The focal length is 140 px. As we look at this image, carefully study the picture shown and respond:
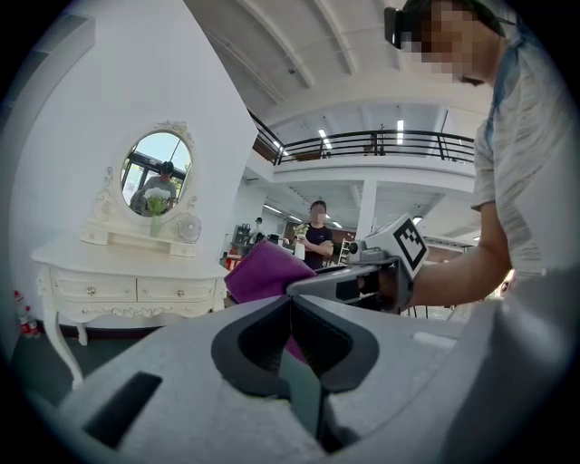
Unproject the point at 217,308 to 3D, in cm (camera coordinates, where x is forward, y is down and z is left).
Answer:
(70.6, 48.0, 44.0)

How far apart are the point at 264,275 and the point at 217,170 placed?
1.13 meters

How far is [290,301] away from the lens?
0.10 meters

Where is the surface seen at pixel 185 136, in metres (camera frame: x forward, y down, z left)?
(0.680, -0.630, 0.710)

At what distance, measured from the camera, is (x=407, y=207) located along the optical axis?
9.697ft

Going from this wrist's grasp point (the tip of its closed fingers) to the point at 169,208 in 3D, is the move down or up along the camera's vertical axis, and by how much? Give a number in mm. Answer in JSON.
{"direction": "up", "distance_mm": 188}

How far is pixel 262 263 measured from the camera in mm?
138

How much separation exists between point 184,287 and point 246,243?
3.75m

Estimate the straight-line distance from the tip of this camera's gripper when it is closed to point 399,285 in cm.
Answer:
10.8

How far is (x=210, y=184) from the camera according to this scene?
949mm

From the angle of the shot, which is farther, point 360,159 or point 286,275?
point 360,159

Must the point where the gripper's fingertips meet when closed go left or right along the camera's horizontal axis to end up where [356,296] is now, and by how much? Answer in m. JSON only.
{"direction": "right", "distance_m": 0.061}

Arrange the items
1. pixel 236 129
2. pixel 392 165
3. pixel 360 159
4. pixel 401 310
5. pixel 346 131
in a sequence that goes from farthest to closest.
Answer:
pixel 346 131 > pixel 360 159 > pixel 392 165 > pixel 236 129 > pixel 401 310

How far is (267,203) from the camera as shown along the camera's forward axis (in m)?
4.89

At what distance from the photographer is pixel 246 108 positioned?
102.3 cm

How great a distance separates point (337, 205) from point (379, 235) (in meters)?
4.62

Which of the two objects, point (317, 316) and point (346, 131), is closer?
point (317, 316)

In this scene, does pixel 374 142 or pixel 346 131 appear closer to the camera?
pixel 374 142

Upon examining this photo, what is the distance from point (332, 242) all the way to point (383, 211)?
346.3 centimetres

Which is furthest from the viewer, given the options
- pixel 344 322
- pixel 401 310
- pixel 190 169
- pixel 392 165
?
pixel 392 165

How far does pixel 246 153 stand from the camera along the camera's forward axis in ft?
3.84

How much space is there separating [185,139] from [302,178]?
254.5 cm

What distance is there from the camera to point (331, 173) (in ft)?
8.43

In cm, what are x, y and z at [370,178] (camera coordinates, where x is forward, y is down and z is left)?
(212.5, -90.6, -139.6)

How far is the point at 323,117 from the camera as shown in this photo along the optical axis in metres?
2.68

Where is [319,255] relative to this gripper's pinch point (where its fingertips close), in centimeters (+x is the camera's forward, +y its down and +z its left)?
(121.6, 20.0, -27.8)

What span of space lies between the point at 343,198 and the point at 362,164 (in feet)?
5.36
